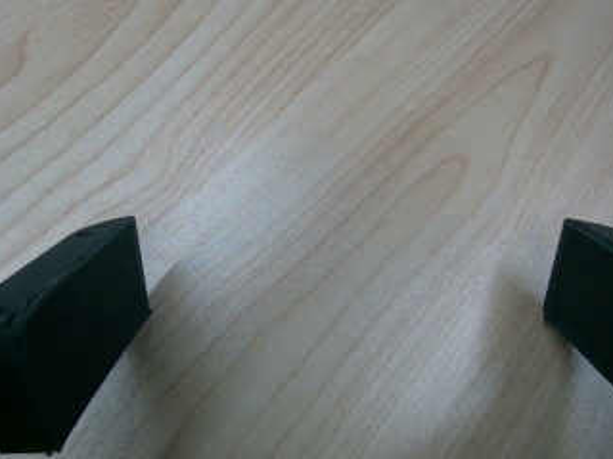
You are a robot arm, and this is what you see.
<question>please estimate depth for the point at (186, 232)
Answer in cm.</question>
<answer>About 10.4 cm.</answer>
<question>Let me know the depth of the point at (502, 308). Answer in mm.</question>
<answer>About 95 mm.</answer>
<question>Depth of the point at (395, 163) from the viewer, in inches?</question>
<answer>About 4.4 in.</answer>
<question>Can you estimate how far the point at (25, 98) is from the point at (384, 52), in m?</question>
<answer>About 0.108 m.</answer>
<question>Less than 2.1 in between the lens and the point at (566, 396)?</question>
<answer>No.</answer>
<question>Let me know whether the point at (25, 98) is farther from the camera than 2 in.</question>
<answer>Yes.</answer>
